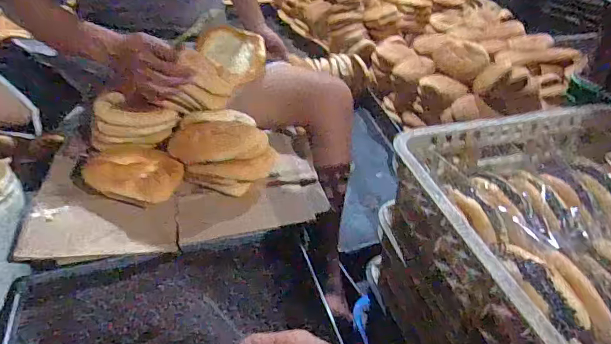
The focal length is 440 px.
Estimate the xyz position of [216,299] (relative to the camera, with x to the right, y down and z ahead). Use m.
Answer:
(-0.138, 0.197, 0.676)

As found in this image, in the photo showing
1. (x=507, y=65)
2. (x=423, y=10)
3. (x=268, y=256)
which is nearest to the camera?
(x=268, y=256)

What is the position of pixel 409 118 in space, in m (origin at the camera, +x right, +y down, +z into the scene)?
(0.366, -0.187, 1.529)

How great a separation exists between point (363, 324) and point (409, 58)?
111.7 centimetres

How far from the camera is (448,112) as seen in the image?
1.362m

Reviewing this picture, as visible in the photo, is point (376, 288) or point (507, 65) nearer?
point (376, 288)

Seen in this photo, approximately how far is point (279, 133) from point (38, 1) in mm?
540

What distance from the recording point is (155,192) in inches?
30.42

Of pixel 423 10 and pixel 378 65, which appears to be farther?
pixel 423 10

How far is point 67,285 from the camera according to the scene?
0.657 meters

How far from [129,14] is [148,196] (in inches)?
16.45

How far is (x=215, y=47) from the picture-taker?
0.994 meters

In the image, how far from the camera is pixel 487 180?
2.016ft

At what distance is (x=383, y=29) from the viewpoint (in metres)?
2.035

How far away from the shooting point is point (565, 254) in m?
0.508

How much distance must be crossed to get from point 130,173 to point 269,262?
29.5 cm

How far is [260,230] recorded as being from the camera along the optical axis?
2.515 ft

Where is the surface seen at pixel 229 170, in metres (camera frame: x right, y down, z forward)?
(-0.139, -0.003, 0.791)

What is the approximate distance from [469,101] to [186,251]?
97.7 cm

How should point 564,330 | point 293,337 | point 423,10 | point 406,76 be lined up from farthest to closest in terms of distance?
point 423,10 → point 406,76 → point 564,330 → point 293,337

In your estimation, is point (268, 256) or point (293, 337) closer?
point (293, 337)

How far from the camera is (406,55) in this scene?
162.3cm

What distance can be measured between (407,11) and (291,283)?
189.4 cm
